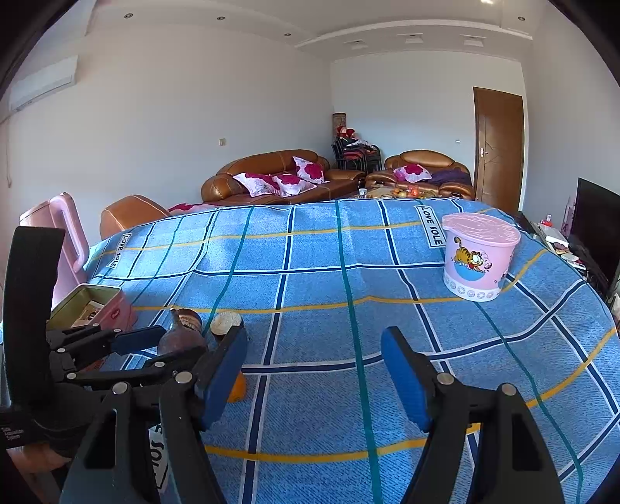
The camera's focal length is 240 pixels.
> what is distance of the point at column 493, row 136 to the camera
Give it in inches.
99.6 in
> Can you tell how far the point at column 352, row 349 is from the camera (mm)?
194 mm
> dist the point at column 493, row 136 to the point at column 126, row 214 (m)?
4.545 m
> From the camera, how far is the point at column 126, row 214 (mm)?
968 mm
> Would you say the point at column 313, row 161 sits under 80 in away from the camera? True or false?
false
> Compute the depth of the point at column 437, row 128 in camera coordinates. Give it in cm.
299.9 cm
